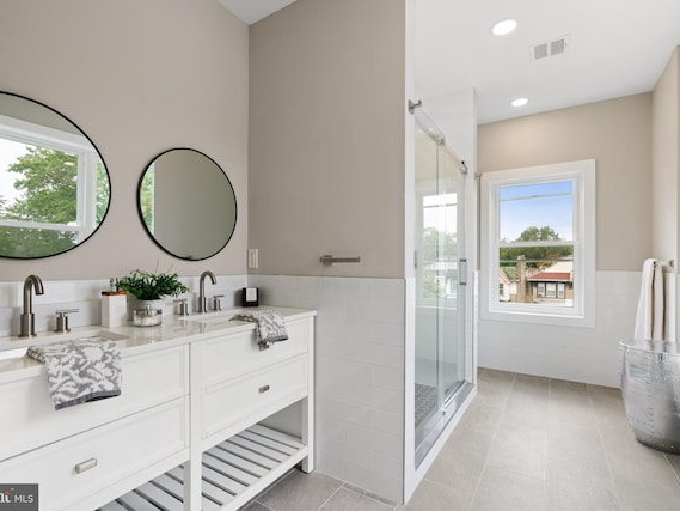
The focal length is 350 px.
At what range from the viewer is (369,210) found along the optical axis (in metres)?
1.83

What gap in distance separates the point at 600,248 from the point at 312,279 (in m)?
3.05

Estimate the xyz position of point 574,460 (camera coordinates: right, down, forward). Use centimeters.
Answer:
(141, 123, 210)

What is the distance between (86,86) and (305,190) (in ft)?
3.64

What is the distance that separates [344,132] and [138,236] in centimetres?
119

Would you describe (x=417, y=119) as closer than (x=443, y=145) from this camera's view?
Yes

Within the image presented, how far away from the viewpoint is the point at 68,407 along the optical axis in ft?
3.14

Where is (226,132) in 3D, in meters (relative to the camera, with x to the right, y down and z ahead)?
(-0.71, -0.76, 2.15)

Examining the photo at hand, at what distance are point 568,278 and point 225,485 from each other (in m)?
3.65

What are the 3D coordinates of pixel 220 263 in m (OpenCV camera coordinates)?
(-0.73, 0.05, 2.10)

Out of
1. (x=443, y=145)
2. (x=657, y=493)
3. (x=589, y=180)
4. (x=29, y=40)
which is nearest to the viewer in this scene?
(x=29, y=40)

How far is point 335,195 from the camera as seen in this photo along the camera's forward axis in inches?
76.3

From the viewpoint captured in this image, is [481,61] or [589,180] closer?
[481,61]

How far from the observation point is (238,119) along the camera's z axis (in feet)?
7.30

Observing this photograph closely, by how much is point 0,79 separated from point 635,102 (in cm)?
457

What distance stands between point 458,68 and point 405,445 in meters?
2.81

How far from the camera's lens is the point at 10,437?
88 cm

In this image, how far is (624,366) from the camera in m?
2.37

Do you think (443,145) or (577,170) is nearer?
(443,145)

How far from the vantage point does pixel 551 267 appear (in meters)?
3.72

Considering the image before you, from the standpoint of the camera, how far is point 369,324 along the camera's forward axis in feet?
5.93

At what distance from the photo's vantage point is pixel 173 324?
1.56m

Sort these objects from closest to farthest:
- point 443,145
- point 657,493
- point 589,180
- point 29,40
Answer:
point 29,40 < point 657,493 < point 443,145 < point 589,180
